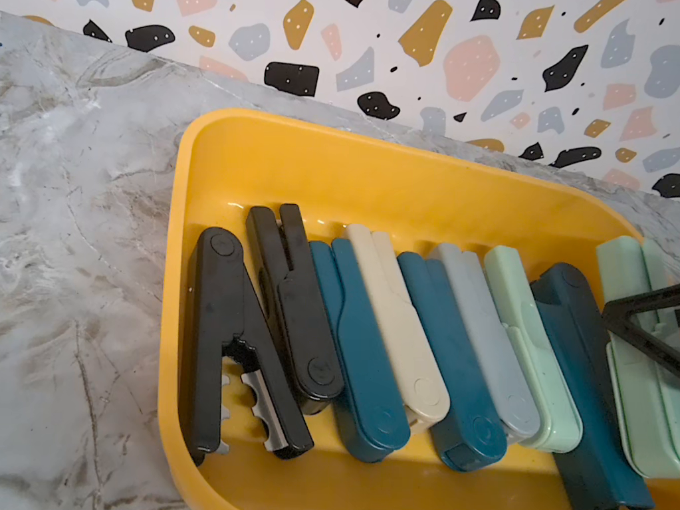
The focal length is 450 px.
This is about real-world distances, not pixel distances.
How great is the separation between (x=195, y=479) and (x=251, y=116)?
0.212m

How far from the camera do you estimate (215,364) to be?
0.731 ft

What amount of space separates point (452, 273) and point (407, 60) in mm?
234

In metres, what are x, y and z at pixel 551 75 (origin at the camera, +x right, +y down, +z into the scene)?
(0.194, -0.161, 0.539)

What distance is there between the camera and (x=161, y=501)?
200 mm

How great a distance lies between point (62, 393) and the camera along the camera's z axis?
204 mm

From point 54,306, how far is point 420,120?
1.409ft

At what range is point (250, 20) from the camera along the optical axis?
428 mm

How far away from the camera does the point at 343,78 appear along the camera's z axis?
0.489 meters

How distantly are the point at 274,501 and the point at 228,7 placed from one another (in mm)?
386

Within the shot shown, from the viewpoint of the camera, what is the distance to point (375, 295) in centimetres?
30.7

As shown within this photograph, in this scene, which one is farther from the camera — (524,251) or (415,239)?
(524,251)

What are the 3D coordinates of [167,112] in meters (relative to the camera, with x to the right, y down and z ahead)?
(-0.147, -0.113, 0.368)

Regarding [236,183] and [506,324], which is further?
[506,324]

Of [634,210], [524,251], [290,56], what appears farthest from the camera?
[634,210]

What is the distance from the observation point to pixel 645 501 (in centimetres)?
29.9

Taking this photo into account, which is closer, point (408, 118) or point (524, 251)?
point (524, 251)

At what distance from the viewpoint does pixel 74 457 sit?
0.625ft

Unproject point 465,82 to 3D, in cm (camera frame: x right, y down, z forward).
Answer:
(11.4, -15.9, 52.4)

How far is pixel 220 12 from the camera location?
415 millimetres

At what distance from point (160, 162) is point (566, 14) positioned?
0.387 meters

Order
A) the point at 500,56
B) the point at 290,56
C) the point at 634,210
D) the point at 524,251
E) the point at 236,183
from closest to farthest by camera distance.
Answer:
1. the point at 236,183
2. the point at 524,251
3. the point at 290,56
4. the point at 500,56
5. the point at 634,210

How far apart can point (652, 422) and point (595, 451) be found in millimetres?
32
